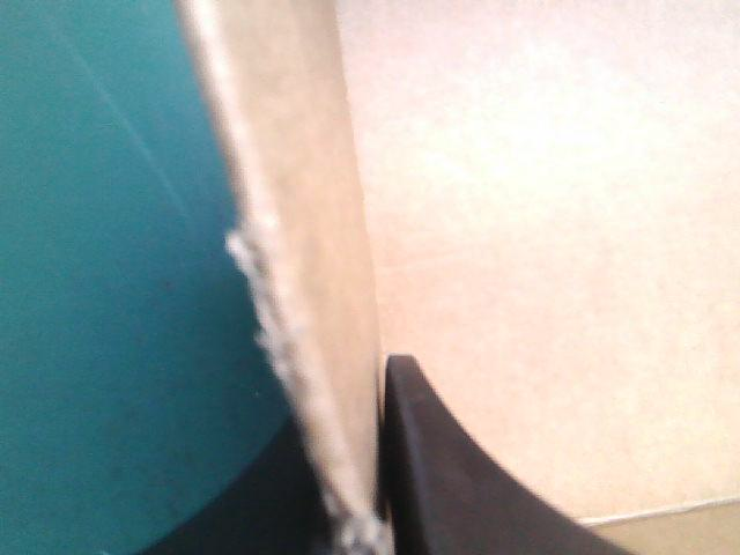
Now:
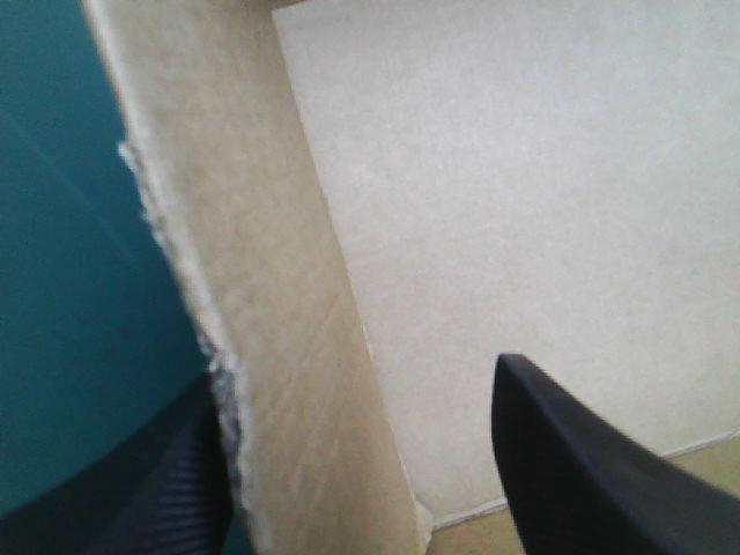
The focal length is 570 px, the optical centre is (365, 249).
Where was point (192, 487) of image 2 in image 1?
on the gripper
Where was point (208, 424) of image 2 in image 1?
on the gripper
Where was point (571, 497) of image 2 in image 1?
on the gripper
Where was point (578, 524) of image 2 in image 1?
on the gripper
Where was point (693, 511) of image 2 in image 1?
on the gripper
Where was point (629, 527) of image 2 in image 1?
on the gripper
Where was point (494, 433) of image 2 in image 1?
on the gripper
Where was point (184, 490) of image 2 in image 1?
on the gripper
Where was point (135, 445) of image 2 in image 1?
on the gripper
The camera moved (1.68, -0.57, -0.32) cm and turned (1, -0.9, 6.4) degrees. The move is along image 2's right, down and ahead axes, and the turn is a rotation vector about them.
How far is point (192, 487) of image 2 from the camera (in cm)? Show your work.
Match in image 1: it moves with the camera, so can't triangulate
Estimated depth ≈ 8.7 cm
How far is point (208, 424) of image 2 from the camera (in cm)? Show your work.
Match in image 1: it moves with the camera, so can't triangulate
Estimated depth ≈ 9.3 cm
